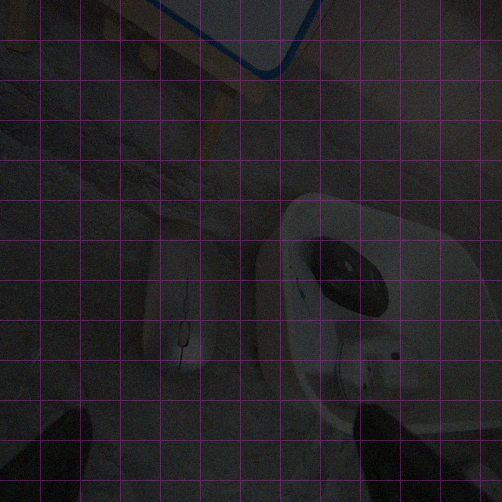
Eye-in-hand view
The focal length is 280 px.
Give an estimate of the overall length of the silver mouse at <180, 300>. Approximately 4.2 in.
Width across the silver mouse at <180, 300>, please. Probably around 2.1 in.
